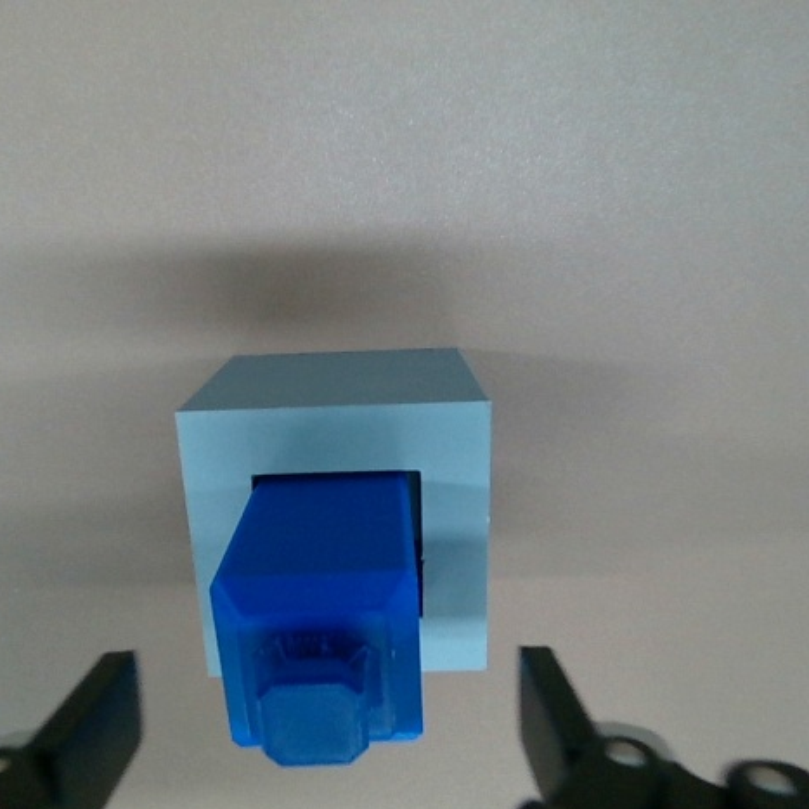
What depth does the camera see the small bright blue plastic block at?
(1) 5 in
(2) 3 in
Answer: 1
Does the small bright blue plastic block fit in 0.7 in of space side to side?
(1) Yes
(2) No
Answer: 2
